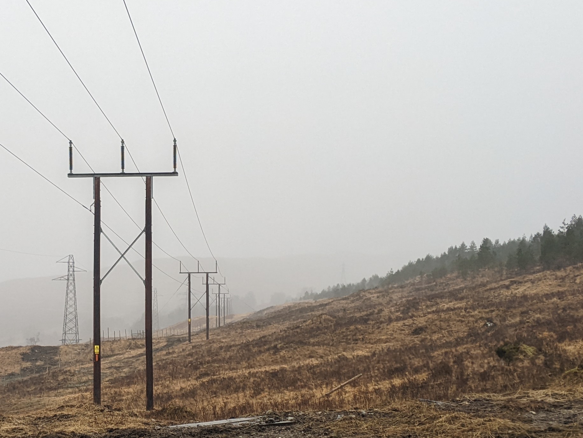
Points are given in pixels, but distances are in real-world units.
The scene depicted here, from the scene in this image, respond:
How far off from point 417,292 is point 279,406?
201ft

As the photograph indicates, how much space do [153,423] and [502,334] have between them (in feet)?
64.4

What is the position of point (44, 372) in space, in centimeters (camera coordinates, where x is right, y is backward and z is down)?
(-1998, -4244, 1256)

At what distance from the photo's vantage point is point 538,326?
30055 millimetres

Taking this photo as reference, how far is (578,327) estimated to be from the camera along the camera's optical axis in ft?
89.7

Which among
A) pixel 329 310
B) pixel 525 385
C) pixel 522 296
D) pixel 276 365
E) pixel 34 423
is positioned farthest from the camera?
pixel 329 310

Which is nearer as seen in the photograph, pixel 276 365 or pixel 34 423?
pixel 34 423

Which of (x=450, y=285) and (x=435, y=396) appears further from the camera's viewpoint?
(x=450, y=285)

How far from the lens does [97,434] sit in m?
13.6

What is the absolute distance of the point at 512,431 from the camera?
11072mm

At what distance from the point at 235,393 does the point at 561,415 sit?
12.2 meters

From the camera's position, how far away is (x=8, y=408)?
21960 millimetres

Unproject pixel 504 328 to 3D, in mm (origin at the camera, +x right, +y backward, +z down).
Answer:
(10381, -32058, 5790)

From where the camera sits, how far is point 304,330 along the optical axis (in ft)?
151

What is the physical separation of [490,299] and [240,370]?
25151 millimetres

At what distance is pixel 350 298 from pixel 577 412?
2727 inches

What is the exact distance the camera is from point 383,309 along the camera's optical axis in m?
55.2

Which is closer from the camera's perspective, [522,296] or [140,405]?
[140,405]

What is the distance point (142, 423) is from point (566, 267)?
59.0m

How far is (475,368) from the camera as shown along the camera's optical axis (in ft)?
72.6

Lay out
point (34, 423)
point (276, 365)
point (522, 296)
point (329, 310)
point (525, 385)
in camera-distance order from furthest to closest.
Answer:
1. point (329, 310)
2. point (522, 296)
3. point (276, 365)
4. point (525, 385)
5. point (34, 423)

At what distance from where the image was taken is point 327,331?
4257 centimetres

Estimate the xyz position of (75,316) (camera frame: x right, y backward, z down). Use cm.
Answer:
(-2649, -6521, 1211)
